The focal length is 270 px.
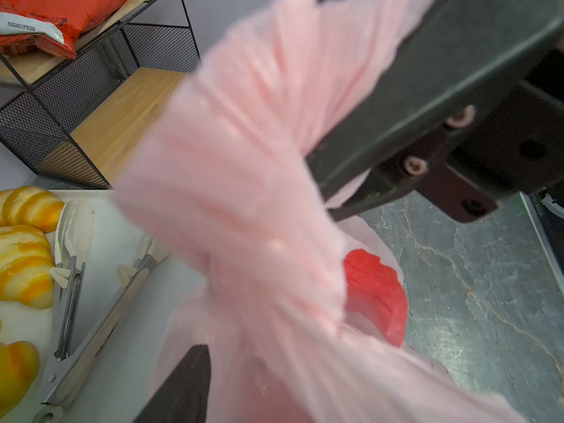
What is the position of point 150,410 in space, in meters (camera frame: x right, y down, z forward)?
(-0.031, 0.044, 0.064)

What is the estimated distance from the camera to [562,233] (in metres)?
0.312

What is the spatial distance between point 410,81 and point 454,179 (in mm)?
55

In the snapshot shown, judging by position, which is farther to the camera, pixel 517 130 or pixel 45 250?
pixel 45 250

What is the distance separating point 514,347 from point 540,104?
28.3 centimetres

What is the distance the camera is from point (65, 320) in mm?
267

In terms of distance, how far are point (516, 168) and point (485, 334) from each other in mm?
253

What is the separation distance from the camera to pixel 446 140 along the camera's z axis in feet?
0.228

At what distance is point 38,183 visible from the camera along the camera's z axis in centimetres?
42.0

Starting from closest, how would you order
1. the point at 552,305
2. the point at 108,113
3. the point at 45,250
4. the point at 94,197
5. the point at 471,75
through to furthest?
1. the point at 471,75
2. the point at 552,305
3. the point at 45,250
4. the point at 94,197
5. the point at 108,113

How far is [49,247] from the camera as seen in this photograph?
13.16 inches

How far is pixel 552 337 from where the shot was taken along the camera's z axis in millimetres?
262

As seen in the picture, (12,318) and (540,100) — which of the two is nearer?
(540,100)

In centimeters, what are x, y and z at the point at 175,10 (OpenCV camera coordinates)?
(-18.8, -33.4, 46.8)

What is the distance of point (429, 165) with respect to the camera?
0.082 m

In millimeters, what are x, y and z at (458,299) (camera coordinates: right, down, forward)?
(183, 85, 285)

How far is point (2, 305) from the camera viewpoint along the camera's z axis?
1.002ft

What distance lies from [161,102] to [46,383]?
42.1 centimetres

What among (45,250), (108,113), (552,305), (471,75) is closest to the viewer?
(471,75)

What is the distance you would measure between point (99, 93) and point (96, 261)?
0.407 metres

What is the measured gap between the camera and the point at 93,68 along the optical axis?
21.63 inches

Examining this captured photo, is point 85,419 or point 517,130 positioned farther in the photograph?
point 85,419

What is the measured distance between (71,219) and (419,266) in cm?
41.6
